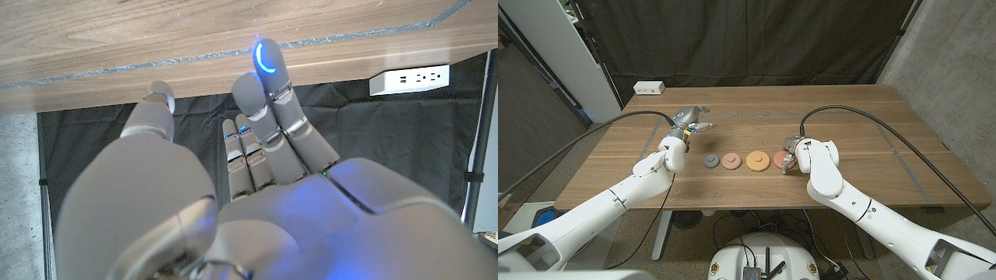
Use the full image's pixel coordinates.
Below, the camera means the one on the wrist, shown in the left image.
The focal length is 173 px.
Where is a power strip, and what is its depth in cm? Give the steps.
Position in the image: (409, 78)
Endpoints: (408, 69), (410, 91)
Apparent size = √((410 − 408)² + (91 − 69)²) = 22 px
Physical size ≈ 5.1 cm
Depth = focal length × physical size ÷ apparent size = 173 × 5.1 ÷ 22 = 40.1 cm
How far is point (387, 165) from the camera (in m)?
0.53
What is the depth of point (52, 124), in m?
0.70
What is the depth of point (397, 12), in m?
0.21
